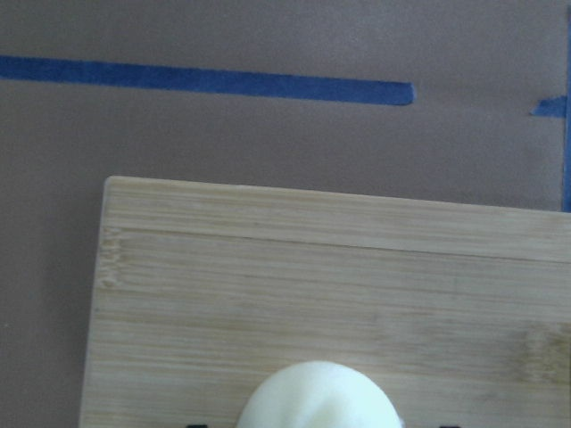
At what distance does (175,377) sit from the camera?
0.150m

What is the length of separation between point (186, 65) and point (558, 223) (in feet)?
0.530

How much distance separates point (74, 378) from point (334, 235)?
119 millimetres

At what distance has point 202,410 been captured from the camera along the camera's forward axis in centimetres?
14.9

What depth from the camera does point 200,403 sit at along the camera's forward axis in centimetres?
15.0

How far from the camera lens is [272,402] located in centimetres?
13.1

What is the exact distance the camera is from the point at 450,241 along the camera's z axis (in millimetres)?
156

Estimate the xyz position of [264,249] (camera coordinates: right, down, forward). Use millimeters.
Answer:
(-8, 14, 154)

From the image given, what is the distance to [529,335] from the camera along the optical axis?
6.10 inches

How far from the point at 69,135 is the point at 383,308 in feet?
0.472

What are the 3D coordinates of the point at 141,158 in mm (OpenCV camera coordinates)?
(-60, -22, 170)

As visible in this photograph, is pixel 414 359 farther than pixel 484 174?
No

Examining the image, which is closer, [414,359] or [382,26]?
[414,359]

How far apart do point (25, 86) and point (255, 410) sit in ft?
0.513

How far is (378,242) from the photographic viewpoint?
15.5 centimetres

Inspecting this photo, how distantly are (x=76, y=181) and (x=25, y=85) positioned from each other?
0.046m

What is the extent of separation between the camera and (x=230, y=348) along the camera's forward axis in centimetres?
15.1

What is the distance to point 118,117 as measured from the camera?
17.1 centimetres

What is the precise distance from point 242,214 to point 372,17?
0.336 feet

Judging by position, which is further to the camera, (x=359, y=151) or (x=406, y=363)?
(x=359, y=151)

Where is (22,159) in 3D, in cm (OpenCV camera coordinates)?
(-10.8, -2.2, 16.9)
